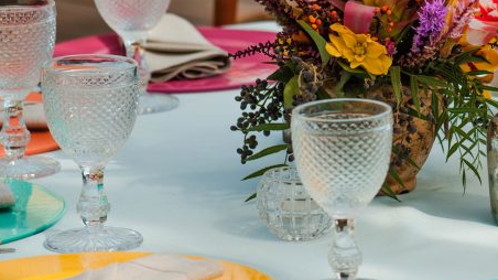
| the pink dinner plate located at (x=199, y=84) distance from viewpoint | 2.37 m. |
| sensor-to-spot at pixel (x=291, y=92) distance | 2.01 m. |
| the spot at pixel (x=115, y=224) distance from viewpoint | 2.01 m. |
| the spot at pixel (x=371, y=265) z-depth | 1.93 m. |
